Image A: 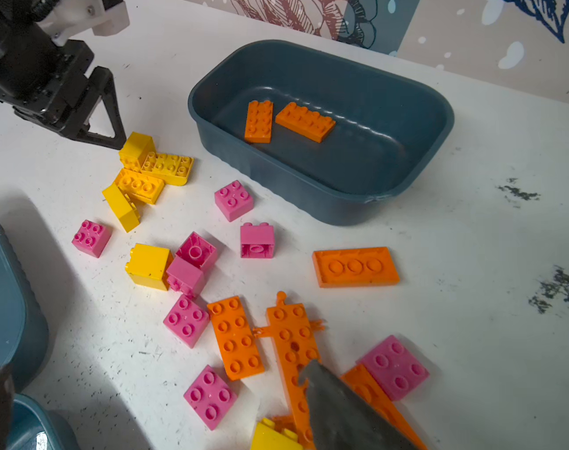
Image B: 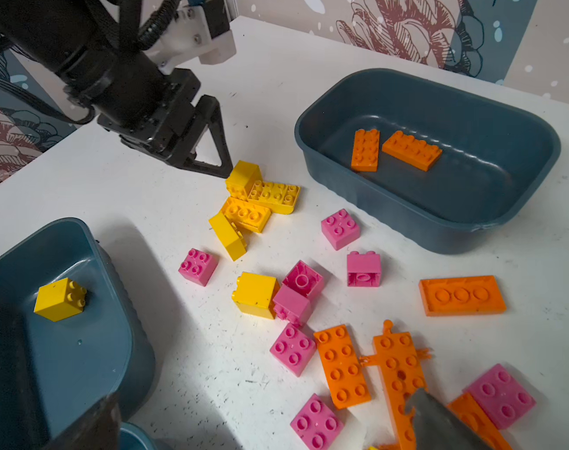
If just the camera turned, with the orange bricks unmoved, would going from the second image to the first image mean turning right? Yes.
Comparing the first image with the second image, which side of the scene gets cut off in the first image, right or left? Left.
